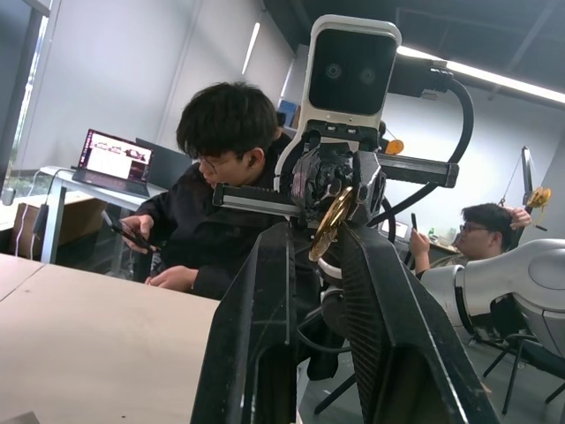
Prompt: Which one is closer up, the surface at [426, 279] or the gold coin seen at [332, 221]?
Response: The gold coin seen at [332, 221].

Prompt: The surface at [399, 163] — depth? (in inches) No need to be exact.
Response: About 7in.

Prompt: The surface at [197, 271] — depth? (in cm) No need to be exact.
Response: About 87cm.

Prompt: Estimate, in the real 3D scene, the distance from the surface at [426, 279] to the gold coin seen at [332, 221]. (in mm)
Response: About 296mm.

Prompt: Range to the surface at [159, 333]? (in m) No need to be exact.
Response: About 0.51m.

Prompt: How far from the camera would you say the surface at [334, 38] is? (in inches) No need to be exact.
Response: About 7in.

